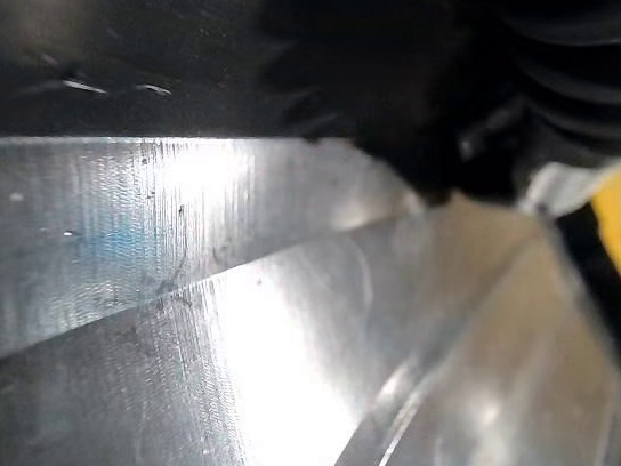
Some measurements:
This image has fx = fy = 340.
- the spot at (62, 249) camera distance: 47 mm
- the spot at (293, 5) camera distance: 55 mm
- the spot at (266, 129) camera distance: 66 mm
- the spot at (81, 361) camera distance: 48 mm
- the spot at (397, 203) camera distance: 96 mm
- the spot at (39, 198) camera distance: 46 mm
